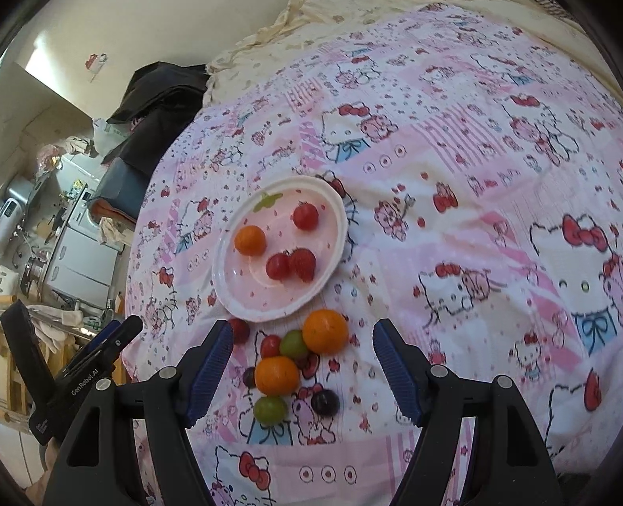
Next: depth of the spot at [144, 135] minus depth of the spot at [379, 315]. Measure in millimetres.
439
Next: depth of the spot at [133, 253] minus depth of the spot at [466, 369]. Measure in millimetres.
301
Next: depth of the spot at [358, 145] minus depth of the spot at [261, 454]. Measure in millimetres.
117
Estimate depth: the spot at [211, 175]. Measure in millimetres.
472
